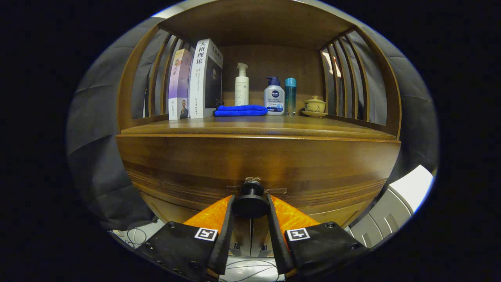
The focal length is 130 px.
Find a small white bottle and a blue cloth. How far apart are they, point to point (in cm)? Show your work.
Small white bottle: pixel (274, 91), depth: about 33.8 cm
Blue cloth: pixel (249, 110), depth: about 31.5 cm
Difference in the image plane: about 10.4 cm
Depth difference = 33.8 - 31.5 = 2.3 cm
Straight-line distance = sqrt(difference in the image plane^2 + depth difference^2) = sqrt(10.4^2 + 2.3^2) = 10.7 cm
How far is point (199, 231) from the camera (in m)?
0.060
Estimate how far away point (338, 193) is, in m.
0.159
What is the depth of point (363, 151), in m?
0.135
